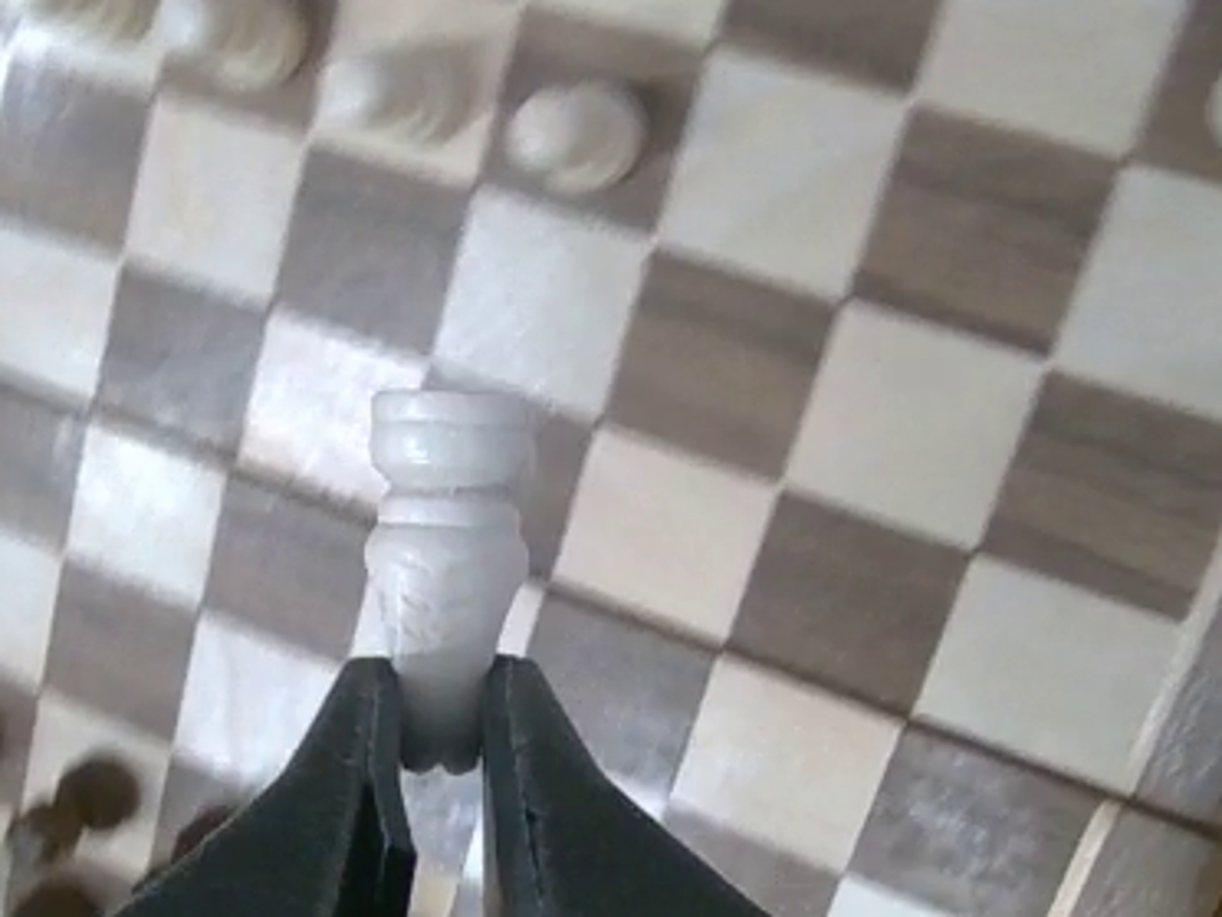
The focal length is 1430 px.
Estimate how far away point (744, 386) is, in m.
0.222
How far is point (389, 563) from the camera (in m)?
0.151
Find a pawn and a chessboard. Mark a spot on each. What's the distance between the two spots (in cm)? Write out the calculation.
Pawn: at (573, 139), depth ~ 21.7 cm
Chessboard: at (921, 353), depth ~ 21.2 cm
Gap in the image plane ~ 6.1 cm
Depth gap = 21.7 - 21.2 = 0.5 cm
Straight-line distance = sqrt(gap in the image plane**2 + depth gap**2) = sqrt(6.1**2 + 0.5**2) = 6.1 cm
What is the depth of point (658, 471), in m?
0.230
